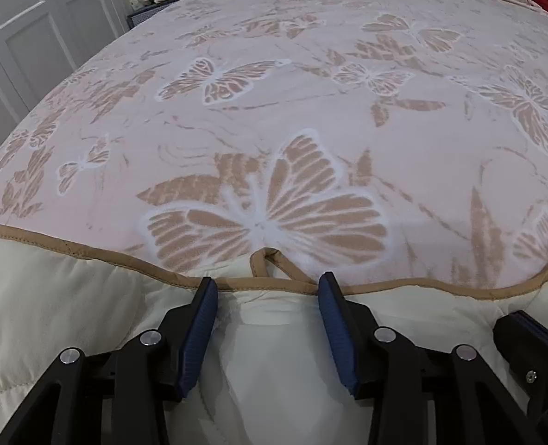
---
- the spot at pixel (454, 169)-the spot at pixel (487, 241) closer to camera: the spot at pixel (487, 241)
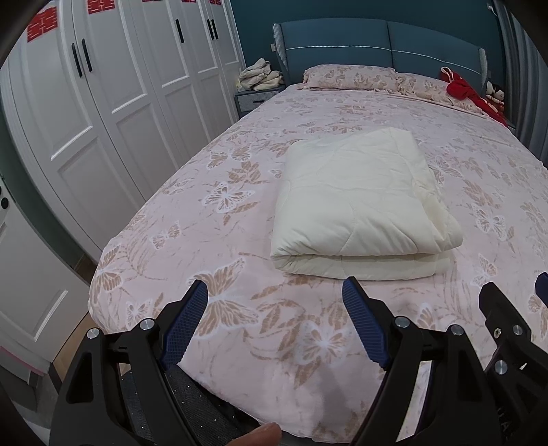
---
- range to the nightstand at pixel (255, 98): 164 centimetres
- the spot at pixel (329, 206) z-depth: 24 centimetres
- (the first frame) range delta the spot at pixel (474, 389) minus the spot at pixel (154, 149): -15 centimetres
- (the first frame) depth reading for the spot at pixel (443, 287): 11 centimetres
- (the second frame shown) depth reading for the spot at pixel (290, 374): 20 centimetres
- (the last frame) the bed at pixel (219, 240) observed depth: 36 centimetres
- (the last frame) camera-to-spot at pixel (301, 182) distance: 29 centimetres
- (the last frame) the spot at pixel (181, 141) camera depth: 125 centimetres
